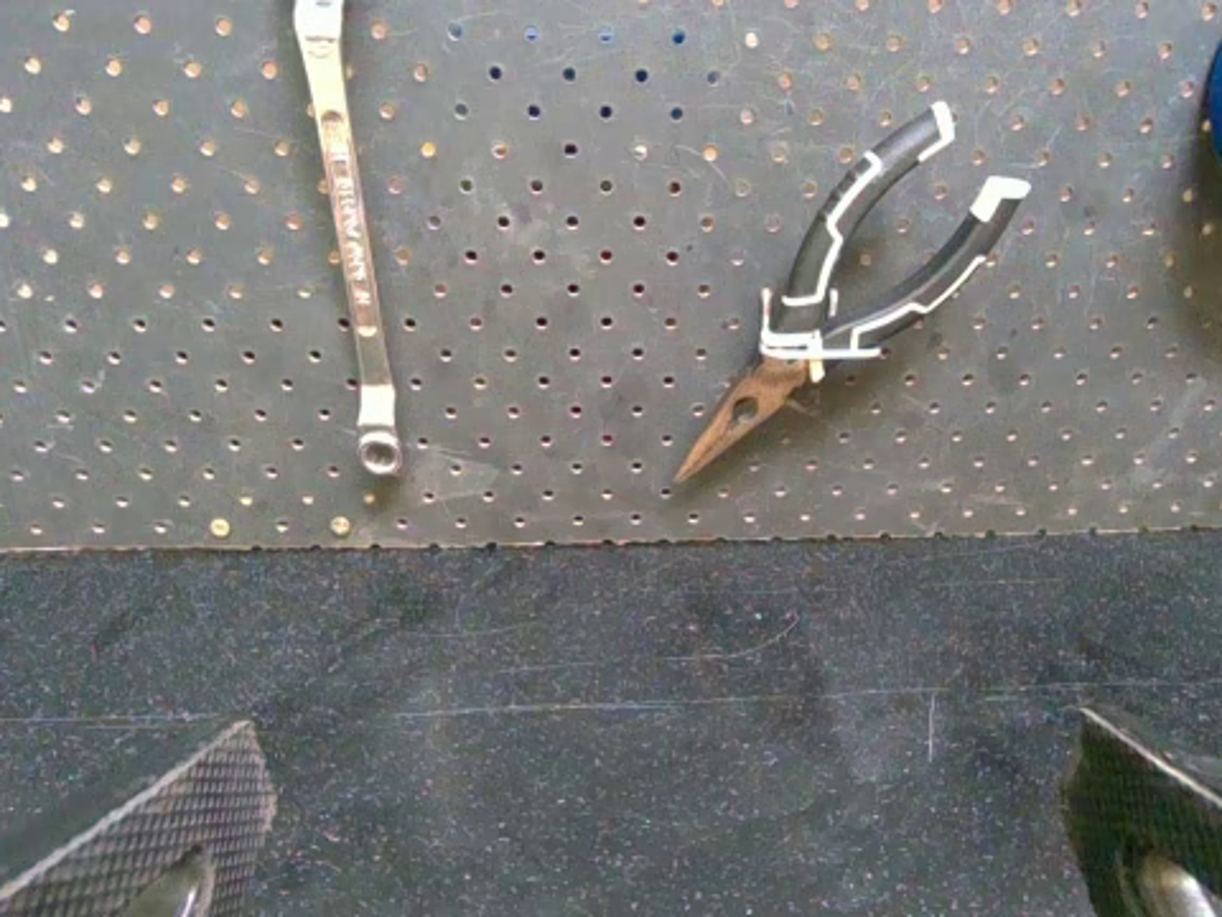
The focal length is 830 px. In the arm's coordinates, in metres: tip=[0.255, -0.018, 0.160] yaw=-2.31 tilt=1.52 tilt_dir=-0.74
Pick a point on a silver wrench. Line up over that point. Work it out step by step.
Silver wrench: at (350, 233)
Where the gripper would land: below the image
Offset right in the image: about -0.121 m
Offset up in the image: about 0.224 m
Image right, in the arm's axes = (cos(yaw), sin(yaw)) = (cos(-2.31), sin(-2.31)) = (-0.674, -0.739)
Image up, in the arm's axes = (-sin(yaw), cos(yaw)) = (0.739, -0.674)
Move = offset right * image right + offset up * image up = -0.121 * (-0.674, -0.739) + 0.224 * (0.739, -0.674) = (0.247, -0.062) m
Goal = tip + move = (0.255, -0.018) + (0.247, -0.062) = (0.502, -0.080) m
Length of the move = sqrt(0.247^2 + (-0.062)^2) = 0.255 m
Already lined up (within 0.02 m)? 0.255 >= 0.02, so no
